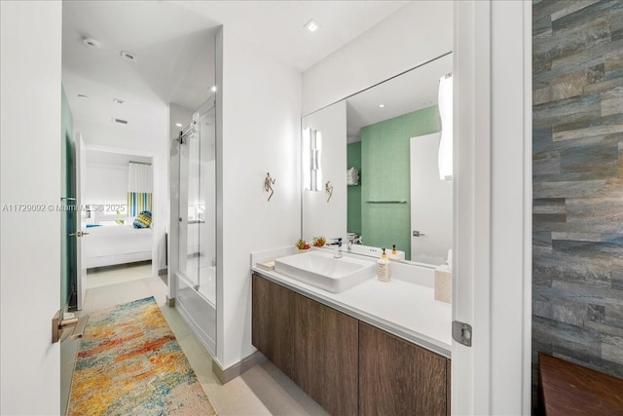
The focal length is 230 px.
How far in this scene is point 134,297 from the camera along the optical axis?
10.6 ft

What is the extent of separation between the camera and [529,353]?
25.0 inches

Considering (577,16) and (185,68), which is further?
(185,68)

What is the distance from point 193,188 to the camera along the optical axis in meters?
2.73

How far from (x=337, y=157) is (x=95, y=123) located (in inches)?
158

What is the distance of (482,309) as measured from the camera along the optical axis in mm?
631

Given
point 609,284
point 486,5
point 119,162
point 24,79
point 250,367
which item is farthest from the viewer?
point 119,162

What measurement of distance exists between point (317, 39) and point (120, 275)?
195 inches

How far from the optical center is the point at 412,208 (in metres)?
1.59

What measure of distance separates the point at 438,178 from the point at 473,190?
89 centimetres

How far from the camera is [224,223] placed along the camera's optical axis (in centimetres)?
175

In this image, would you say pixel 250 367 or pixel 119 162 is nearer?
pixel 250 367

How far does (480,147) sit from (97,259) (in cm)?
585

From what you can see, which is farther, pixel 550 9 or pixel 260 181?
pixel 260 181

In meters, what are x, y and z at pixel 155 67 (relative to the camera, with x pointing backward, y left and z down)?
(-2.22, 1.50, -1.34)

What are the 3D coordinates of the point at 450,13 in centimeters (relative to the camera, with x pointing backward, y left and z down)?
(-131, -78, -110)

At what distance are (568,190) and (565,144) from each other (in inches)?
6.6

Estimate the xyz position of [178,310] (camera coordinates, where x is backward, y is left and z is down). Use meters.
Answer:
(-2.86, 1.64, 1.26)

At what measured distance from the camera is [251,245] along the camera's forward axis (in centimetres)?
191

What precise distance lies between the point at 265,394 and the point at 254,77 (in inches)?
94.5

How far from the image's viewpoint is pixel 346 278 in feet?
4.65

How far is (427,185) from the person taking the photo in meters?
1.51

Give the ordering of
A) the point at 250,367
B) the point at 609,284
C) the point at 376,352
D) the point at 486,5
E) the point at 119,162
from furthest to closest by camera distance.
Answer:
the point at 119,162
the point at 250,367
the point at 376,352
the point at 609,284
the point at 486,5
